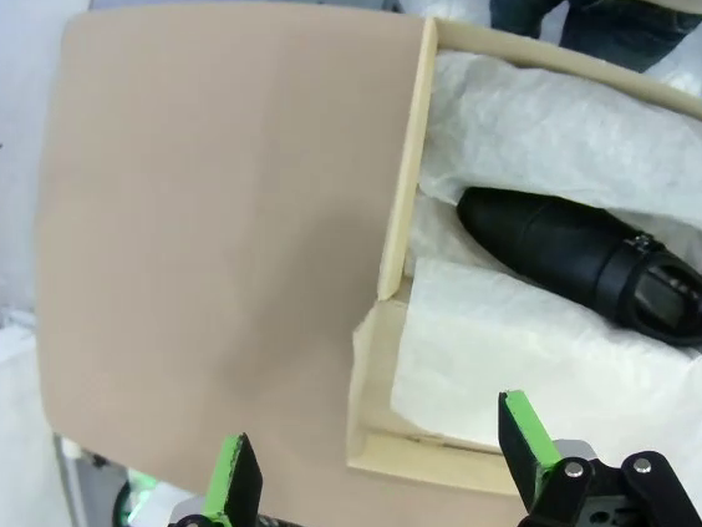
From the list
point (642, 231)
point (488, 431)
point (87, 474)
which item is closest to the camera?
point (642, 231)

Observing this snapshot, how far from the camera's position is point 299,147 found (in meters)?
0.437

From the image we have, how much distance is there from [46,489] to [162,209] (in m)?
1.935

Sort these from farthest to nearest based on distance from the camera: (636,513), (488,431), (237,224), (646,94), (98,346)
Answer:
(98,346) → (237,224) → (488,431) → (646,94) → (636,513)

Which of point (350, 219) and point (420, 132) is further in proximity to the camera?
point (350, 219)

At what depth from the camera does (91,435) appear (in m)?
0.546

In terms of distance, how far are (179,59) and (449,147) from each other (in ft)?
1.021

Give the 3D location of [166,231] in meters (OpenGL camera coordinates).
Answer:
(-0.204, 0.037, -0.473)

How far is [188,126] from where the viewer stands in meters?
0.450

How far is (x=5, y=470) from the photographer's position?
129.5 cm

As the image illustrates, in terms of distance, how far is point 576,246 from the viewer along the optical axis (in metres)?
0.344

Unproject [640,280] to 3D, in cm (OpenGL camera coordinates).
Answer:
(23.1, -1.2, -31.1)

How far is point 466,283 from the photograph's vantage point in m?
0.347

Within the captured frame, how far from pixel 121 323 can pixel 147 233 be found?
0.121m

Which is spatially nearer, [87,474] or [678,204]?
[678,204]

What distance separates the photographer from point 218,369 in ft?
1.610

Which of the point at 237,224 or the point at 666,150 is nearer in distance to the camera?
the point at 666,150

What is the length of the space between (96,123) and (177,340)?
0.279 metres

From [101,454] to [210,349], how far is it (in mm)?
279

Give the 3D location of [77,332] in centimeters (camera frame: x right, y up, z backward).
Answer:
(-36.0, -8.8, -51.7)

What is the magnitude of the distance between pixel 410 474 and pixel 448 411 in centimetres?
9.4

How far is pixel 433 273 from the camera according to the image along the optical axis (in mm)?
353

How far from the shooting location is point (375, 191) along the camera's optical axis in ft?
1.421
